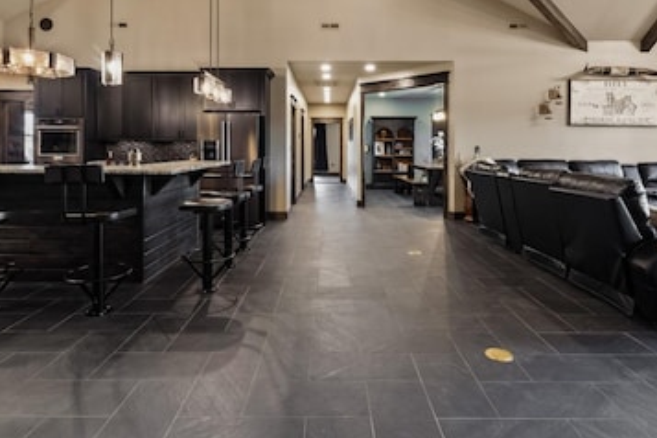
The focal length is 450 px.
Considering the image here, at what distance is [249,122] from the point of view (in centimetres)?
653

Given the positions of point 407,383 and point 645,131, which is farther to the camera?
point 645,131

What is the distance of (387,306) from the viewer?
338 cm

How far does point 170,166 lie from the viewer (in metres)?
3.92

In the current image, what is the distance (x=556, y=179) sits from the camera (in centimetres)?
386

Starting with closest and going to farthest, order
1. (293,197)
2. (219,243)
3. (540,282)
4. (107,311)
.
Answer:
(107,311)
(540,282)
(219,243)
(293,197)

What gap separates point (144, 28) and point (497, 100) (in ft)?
19.3

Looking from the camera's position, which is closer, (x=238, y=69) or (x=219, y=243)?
(x=219, y=243)

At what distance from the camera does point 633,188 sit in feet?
9.89

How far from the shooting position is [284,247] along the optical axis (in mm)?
5239

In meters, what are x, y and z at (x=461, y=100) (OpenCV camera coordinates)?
(2.19, -1.99, 7.18)

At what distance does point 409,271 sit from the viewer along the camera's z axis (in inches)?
169

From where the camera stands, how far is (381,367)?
2503mm

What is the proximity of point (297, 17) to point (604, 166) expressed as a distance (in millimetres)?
5256

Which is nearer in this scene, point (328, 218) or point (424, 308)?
point (424, 308)

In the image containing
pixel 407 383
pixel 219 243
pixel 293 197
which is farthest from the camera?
pixel 293 197

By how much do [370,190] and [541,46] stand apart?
5722mm

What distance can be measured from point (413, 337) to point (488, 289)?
122cm

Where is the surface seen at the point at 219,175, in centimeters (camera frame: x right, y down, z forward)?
(-127, -53, 519)

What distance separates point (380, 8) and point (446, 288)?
4.98 metres

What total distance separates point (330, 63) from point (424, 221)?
3.02m

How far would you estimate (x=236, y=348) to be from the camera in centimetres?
270

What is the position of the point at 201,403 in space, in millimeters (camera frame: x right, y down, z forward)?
(-574, 812, 2155)
